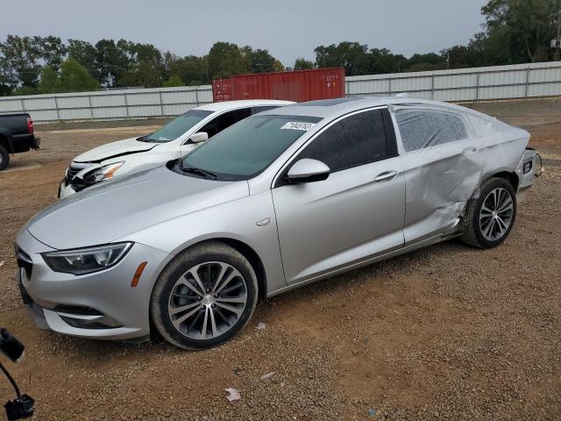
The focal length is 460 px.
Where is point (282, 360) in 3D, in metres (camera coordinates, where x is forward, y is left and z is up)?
(3.02, -0.01, -0.98)

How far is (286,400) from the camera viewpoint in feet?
8.70

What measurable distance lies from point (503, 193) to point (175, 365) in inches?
139

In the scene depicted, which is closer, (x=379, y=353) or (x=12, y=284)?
(x=379, y=353)

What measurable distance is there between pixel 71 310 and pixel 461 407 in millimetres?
2358

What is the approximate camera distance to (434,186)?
13.4 ft

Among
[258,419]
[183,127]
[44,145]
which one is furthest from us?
[44,145]

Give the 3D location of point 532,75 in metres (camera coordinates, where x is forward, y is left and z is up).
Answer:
(28.56, -15.54, 8.29)

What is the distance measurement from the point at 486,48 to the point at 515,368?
7865cm

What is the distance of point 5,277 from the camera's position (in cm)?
452

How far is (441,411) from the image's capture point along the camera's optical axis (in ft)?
8.29

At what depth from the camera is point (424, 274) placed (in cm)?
422

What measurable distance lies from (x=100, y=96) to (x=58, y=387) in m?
33.0

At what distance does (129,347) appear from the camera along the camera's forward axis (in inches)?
127

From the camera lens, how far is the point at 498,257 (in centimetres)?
452

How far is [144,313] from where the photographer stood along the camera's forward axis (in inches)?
113

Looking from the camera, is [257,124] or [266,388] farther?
[257,124]

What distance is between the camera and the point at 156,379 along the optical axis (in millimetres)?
2875

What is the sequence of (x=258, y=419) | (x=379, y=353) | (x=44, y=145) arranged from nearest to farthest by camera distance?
(x=258, y=419) < (x=379, y=353) < (x=44, y=145)

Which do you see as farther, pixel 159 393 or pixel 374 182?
pixel 374 182

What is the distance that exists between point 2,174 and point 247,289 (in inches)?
399

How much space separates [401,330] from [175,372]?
5.22 ft

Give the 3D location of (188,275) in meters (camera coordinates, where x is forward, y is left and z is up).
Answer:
(3.00, 0.59, -0.42)
